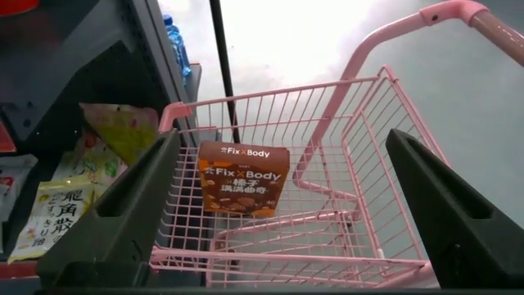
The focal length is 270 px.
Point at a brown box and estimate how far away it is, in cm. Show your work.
Position in the image: (244, 169)
Edge pixels: (199, 175), (283, 183)
Apparent size = sqrt((283 - 199)^2 + (183 - 175)^2) = 84 px
Actual size: about 13.3 cm
Distance from the camera = focal length * actual size / apparent size = 270 * 13.3 / 84 = 42.8 cm
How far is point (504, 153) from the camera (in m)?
1.423
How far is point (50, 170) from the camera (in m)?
0.674
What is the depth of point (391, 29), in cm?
49.7
